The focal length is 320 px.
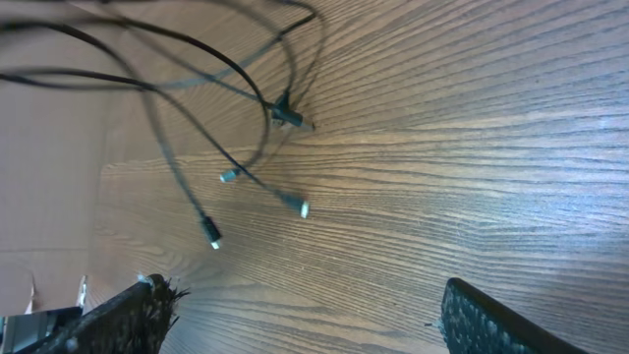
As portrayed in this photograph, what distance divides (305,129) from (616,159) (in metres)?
0.249

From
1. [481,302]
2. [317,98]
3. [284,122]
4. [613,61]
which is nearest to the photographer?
[481,302]

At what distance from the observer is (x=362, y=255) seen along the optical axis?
0.913 ft

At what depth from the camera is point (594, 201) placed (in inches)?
7.06

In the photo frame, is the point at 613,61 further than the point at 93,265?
No

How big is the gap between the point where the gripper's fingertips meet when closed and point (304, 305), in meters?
0.240

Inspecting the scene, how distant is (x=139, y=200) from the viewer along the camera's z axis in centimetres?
64.9

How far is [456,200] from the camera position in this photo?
0.756ft

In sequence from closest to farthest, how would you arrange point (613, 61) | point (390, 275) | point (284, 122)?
point (613, 61)
point (390, 275)
point (284, 122)

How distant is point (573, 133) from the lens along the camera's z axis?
190mm

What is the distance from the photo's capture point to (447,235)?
232mm

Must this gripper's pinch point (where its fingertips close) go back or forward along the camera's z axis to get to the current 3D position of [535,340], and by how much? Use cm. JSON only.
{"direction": "back", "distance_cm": 3.3}

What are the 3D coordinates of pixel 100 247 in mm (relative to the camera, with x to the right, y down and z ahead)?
(-524, 179, 786)

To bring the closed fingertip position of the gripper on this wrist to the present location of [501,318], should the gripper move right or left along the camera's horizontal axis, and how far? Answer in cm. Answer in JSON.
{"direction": "right", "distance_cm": 4.3}

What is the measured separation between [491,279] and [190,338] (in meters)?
0.414

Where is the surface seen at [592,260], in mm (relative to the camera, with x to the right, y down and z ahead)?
(157, 47, 177)

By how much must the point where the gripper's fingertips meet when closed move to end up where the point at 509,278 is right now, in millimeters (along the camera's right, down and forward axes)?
(127, 31, 107)

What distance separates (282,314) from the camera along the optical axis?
0.335 meters

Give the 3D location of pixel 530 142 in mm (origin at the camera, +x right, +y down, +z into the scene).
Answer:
(141, -21, 204)

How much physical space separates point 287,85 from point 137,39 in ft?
2.107

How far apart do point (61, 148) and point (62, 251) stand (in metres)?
0.262

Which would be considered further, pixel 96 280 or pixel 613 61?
pixel 96 280

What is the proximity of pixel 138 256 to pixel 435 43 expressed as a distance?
2.061 feet

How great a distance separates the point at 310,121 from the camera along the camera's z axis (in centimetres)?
34.3

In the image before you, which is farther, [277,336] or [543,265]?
[277,336]

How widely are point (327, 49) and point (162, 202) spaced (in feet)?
1.344

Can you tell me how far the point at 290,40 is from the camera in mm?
383
